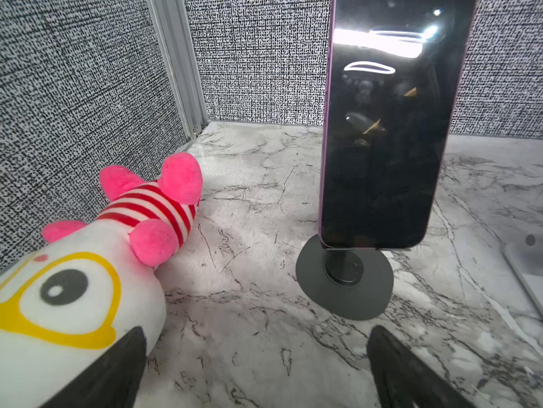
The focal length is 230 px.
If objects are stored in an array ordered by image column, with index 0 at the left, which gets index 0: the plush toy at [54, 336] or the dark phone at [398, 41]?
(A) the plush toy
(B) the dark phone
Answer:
(A)
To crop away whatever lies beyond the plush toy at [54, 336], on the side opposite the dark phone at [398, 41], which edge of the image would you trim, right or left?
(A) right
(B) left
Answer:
(B)
